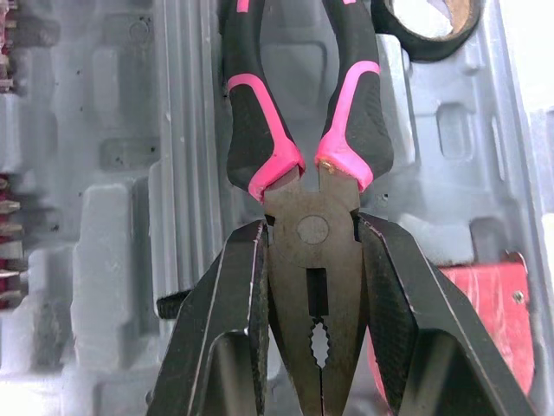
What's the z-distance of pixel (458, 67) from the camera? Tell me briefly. The depth is 14 cm.
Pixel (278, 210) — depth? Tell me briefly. 9 cm from the camera.
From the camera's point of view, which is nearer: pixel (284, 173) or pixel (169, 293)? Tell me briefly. Pixel (284, 173) sits closer.
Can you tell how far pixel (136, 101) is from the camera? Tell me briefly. Maybe 13 cm.
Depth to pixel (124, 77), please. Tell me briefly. Its depth is about 13 cm.
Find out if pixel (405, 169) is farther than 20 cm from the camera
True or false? False
